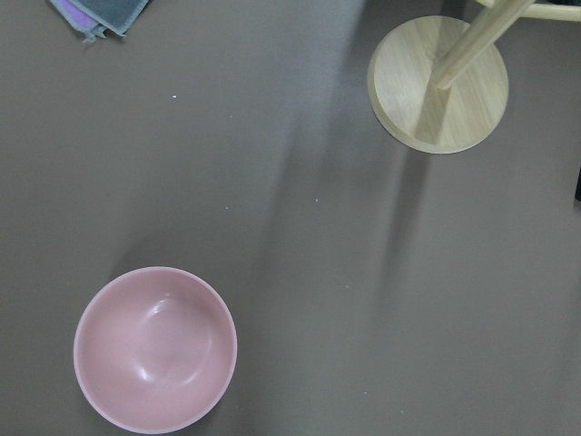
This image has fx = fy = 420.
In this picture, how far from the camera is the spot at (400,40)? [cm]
44.6 centimetres.
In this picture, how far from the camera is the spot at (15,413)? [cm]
39.1 centimetres.
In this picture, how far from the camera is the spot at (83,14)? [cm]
43.6 centimetres.
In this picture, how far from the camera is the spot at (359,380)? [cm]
41.1 centimetres.
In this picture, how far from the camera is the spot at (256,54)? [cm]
44.9 centimetres.
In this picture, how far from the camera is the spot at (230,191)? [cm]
42.9 centimetres.
